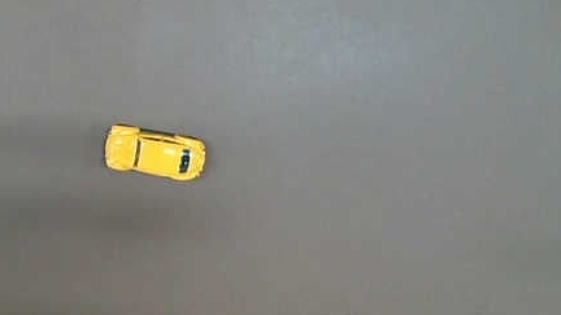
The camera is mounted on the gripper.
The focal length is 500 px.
how long is the yellow beetle car actually, not in the image
A rough figure will do. Answer: 10 centimetres.
What gripper opening do I need for the yellow beetle car? A rough figure will do. Answer: 5 centimetres.
